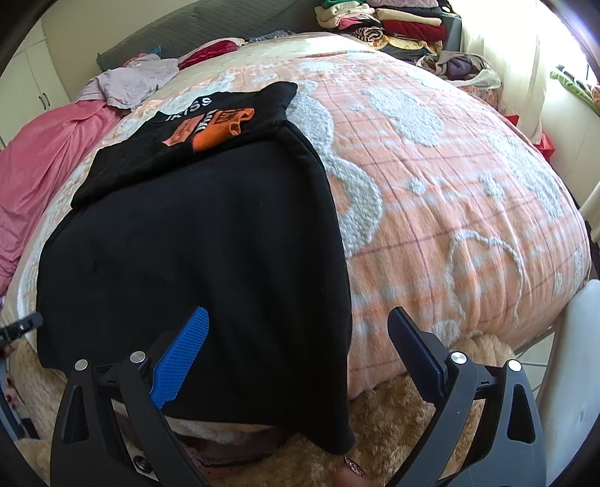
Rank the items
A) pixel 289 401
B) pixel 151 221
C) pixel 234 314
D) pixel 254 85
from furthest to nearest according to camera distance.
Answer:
1. pixel 254 85
2. pixel 151 221
3. pixel 234 314
4. pixel 289 401

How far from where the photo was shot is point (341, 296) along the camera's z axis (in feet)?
0.41

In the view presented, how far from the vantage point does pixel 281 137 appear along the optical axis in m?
0.20

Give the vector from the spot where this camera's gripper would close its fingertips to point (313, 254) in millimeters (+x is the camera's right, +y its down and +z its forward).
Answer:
(8, -31, 13)

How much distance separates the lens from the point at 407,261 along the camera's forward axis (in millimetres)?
138

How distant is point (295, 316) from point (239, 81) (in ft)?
1.80

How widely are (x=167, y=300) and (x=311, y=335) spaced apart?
0.10 m

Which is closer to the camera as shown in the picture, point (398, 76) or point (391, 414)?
point (391, 414)

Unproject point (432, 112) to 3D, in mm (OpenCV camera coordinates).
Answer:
(180, -177, 231)

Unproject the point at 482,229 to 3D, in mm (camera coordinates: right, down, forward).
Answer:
(143, -13, 137)

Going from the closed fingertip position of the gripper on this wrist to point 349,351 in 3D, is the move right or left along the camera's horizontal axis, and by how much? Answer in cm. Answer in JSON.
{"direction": "right", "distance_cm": 3.1}

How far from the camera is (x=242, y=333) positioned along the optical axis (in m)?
0.13

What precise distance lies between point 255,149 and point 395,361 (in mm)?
214

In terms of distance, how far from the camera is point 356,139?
20.2 centimetres

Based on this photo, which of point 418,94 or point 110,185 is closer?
point 110,185

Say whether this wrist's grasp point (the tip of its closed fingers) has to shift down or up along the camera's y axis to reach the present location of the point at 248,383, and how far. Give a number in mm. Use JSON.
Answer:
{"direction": "down", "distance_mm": 42}

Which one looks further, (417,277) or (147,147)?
(147,147)

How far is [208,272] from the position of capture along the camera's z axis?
0.15 meters

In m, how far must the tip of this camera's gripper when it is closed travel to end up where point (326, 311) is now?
0.02

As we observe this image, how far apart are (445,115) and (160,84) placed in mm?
1233

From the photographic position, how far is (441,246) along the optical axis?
0.14 metres

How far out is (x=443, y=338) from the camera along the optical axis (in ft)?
0.42

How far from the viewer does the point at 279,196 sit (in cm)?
16.9

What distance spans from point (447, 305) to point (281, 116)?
0.24 meters

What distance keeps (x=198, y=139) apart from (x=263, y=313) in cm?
19.8

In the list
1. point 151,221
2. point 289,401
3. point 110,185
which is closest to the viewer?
point 289,401

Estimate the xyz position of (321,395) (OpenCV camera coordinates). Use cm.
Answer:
(1.3, 8.3, 10.8)
